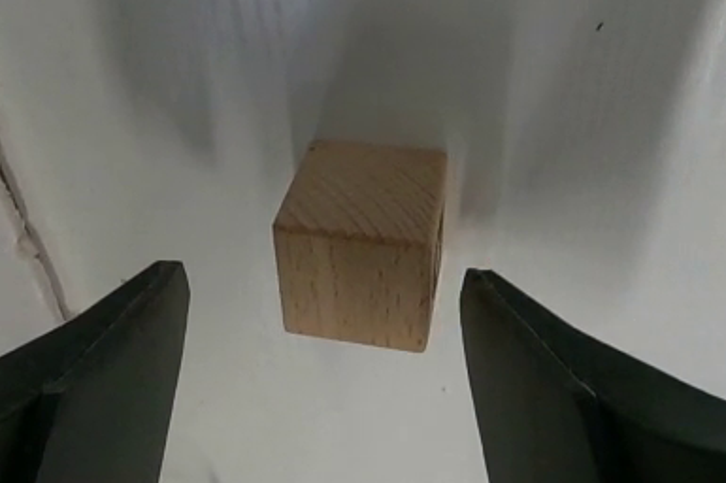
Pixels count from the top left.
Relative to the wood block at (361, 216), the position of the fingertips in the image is lower.
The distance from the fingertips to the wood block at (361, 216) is 0.023 m.
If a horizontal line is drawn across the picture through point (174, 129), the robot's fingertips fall below it.
